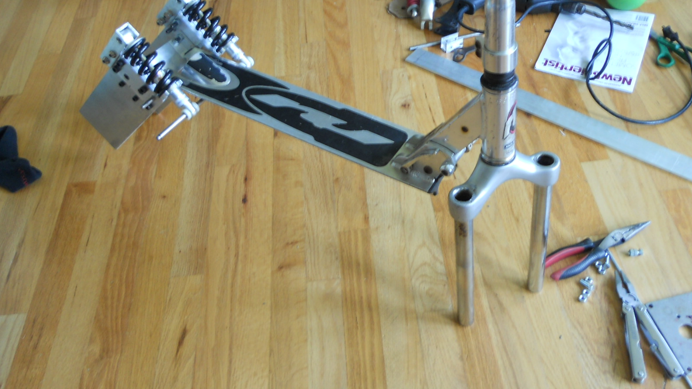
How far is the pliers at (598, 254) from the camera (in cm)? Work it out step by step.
Edges: (545, 266), (650, 221)
Actual span across the view ≈ 18.4 cm
Span in the image = sqrt((650 - 545)^2 + (266 - 221)^2) = 114 px
Focal length ≈ 690 px
Distance from the camera = focal length * actual span / span in the image = 690 * 18.4 / 114 = 111.4 cm
